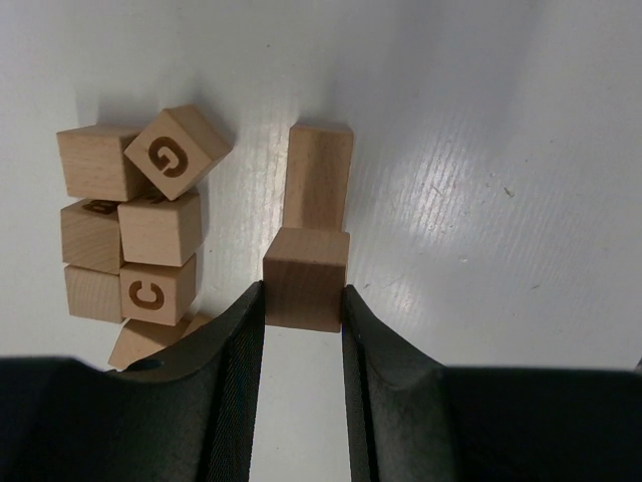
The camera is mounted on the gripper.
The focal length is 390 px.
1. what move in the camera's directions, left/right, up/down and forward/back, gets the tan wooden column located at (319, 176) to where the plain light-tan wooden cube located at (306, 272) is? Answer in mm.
left 5; down 42; back 48
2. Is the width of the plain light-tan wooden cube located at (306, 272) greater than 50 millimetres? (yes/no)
no
